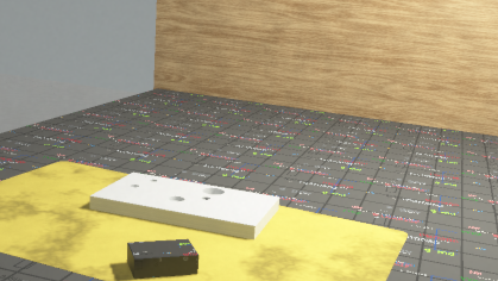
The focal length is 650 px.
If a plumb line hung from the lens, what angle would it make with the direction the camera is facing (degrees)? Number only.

77

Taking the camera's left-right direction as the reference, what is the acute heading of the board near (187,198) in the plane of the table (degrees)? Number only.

16

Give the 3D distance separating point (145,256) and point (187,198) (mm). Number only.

199

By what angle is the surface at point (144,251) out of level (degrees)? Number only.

1

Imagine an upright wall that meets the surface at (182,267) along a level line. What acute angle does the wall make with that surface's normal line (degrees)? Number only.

90

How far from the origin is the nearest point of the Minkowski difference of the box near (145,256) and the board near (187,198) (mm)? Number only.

83

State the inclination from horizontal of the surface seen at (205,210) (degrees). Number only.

1

